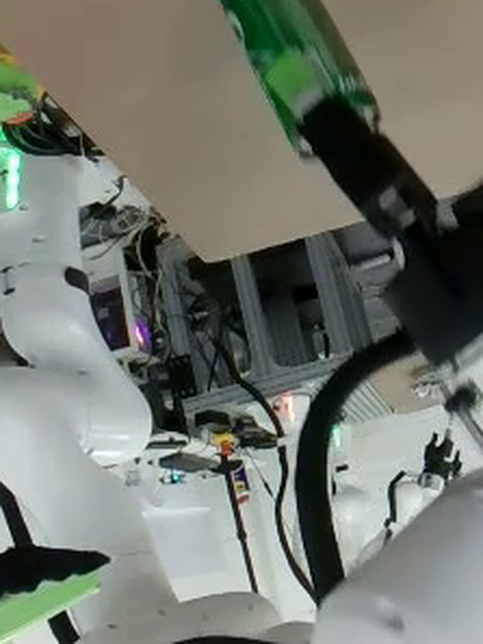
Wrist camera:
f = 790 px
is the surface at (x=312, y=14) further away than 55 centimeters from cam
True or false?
False.
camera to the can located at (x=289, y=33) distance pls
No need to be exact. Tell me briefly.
Approximately 39 centimeters.
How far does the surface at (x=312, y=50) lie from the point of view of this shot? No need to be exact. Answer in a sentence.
I'd say 39 centimeters.
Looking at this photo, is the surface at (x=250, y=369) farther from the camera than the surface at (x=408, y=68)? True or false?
True.
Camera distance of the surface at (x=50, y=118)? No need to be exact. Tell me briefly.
89 centimeters from the camera.
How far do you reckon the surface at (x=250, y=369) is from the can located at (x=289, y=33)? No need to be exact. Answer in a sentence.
They're about 244 centimeters apart.
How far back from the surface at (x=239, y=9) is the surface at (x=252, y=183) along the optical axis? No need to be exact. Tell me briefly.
Roughly 49 centimeters.
